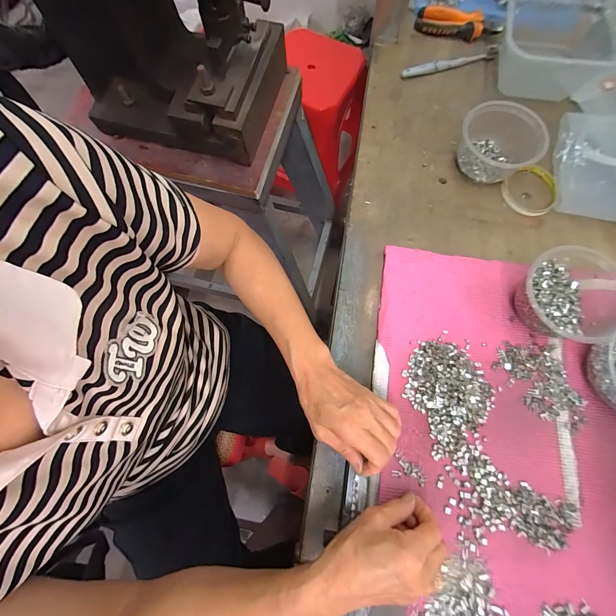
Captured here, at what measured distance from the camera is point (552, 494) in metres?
0.33

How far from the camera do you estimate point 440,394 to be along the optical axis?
1.154 ft

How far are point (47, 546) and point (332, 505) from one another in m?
0.26

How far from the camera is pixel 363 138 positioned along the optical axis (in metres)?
0.48

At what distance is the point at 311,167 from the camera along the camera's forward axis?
78.2cm

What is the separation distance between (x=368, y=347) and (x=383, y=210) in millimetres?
214

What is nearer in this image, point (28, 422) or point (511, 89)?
point (28, 422)

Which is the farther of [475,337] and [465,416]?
[475,337]

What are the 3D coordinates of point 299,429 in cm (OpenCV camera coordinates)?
(-1.7, 23.8, 56.6)

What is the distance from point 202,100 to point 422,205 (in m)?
0.36

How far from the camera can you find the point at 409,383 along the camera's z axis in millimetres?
361

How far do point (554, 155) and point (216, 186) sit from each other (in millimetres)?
549

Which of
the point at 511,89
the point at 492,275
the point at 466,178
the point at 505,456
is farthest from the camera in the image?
the point at 511,89

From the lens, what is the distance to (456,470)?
333 millimetres

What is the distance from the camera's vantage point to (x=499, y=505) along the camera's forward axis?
0.32 metres

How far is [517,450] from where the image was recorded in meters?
0.34

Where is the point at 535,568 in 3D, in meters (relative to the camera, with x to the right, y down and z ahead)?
(0.242, 0.277, 0.307)

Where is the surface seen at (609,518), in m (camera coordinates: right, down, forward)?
(0.331, 0.231, 0.317)

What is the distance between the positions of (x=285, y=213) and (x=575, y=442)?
3.539ft

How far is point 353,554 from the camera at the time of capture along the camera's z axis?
0.839 feet

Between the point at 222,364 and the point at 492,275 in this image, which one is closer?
the point at 492,275

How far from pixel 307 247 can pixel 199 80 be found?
76.9cm

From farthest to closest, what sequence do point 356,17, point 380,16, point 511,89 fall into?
1. point 356,17
2. point 380,16
3. point 511,89
